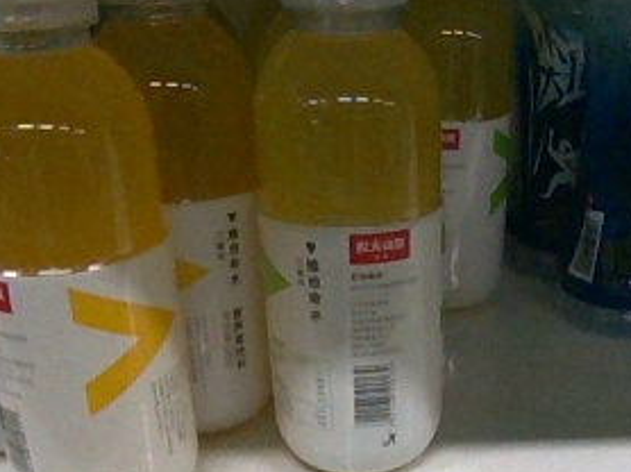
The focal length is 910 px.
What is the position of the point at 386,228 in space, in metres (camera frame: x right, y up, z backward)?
(0.024, 0.002, -0.301)

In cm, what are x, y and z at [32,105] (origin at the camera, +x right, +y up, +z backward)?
(-7.8, 3.5, -27.0)

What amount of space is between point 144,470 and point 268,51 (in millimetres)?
149

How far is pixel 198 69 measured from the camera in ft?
1.068

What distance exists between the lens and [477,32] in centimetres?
43.4

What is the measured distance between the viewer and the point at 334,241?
11.80 inches

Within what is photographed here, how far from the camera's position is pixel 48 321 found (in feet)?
0.912

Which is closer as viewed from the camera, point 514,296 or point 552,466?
point 552,466

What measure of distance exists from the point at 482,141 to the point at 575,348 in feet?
0.360

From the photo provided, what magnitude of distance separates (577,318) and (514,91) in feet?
0.423

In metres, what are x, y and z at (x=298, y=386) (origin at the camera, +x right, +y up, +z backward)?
(-0.006, -0.055, -0.326)

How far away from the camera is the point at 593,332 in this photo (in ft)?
1.462

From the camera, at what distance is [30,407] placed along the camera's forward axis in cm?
29.1

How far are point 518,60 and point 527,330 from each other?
146 millimetres

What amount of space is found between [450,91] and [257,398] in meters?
0.169

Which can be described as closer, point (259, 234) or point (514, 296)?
point (259, 234)

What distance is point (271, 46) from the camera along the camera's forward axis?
1.055 feet

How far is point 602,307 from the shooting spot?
436mm

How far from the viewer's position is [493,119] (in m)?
0.439

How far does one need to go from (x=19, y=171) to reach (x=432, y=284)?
0.138 meters

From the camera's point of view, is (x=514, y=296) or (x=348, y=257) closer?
(x=348, y=257)
